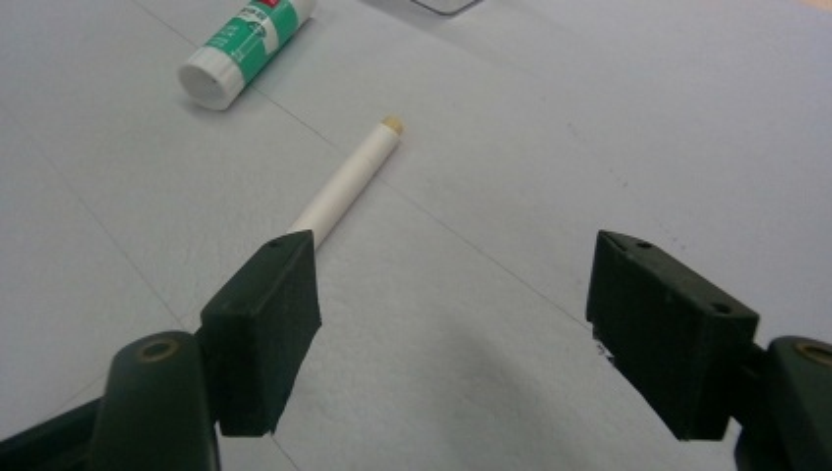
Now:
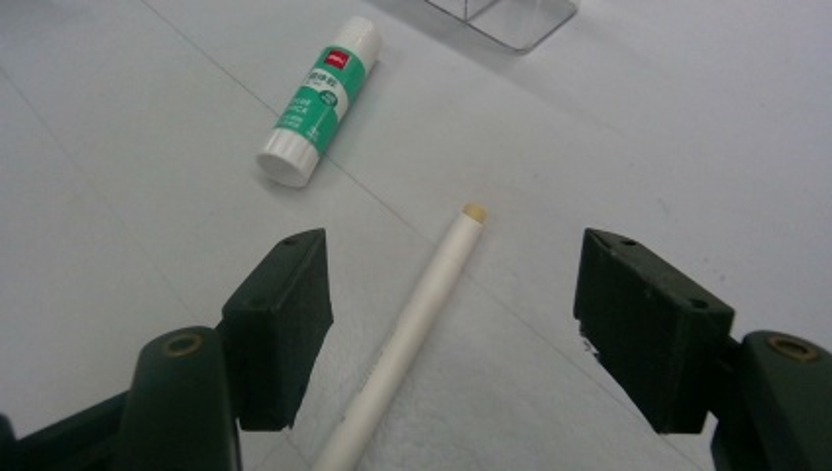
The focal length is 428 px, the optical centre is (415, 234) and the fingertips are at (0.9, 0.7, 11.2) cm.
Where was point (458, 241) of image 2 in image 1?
[373, 144]
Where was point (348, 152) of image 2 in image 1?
[275, 85]
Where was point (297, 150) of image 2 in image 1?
[220, 65]
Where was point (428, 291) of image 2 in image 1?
[338, 183]
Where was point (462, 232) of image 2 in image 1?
[378, 137]
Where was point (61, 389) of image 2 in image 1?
out of view
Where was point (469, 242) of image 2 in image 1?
[385, 148]
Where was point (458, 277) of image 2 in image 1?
[370, 179]
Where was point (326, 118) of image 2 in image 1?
[254, 47]
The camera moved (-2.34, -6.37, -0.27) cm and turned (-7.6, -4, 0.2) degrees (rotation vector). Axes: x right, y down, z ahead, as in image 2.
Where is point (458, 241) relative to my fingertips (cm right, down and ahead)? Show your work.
Match in image 1: (373, 144)
Lens distortion: small
Corrected for the turn = (373, 144) rotated by (7.6, 4, -0.2) degrees = (402, 83)
Parallax in y = 83 - 241 = -158 px
Pixels from centre = 83 - 234 = -151 px
Depth = (focal length · move down - pixels from centre · move ahead) / parallax = (428 · (-6.37) - (-151) · (-0.27)) / (-158) = (-2726.36 - 40.77) / (-158) = -2767.13 / (-158) = 17.5 cm
Right of the camera = (x - centre x) · depth / focal length = (458 - 415) · 17.5 / 428 = 1.8 cm
Down from the camera = (y - centre y) · depth / focal length = (241 - 234) · 17.5 / 428 = 0.3 cm
From the fingertips = (right, down, depth) - fingertips = (1.8, 0.3, 17.5) - (0.9, 0.7, 11.2) = (0.9, -0.4, 6.3) cm
Between the fingers? no
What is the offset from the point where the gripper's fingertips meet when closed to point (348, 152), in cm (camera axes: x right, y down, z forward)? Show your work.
Match in image 1: (275, 85)
Lens distortion: small
Corrected for the turn = (275, 85) rotated by (7.6, 4, -0.2) degrees = (300, 22)
Parallax in y = 22 - 152 = -130 px
Pixels from centre = 22 - 234 = -212 px
Depth = (focal length · move down - pixels from centre · move ahead) / parallax = (428 · (-6.37) - (-212) · (-0.27)) / (-130) = (-2726.36 - 57.24) / (-130) = -2783.6 / (-130) = 21.4 cm
Right of the camera = (x - centre x) · depth / focal length = (348 - 415) · 21.4 / 428 = -3.4 cm
Down from the camera = (y - centre y) · depth / focal length = (152 - 234) · 21.4 / 428 = -4.1 cm
From the fingertips = (right, down, depth) - fingertips = (-3.4, -4.1, 21.4) - (0.9, 0.7, 11.2) = (-4.3, -4.8, 10.2) cm
Between the fingers? no
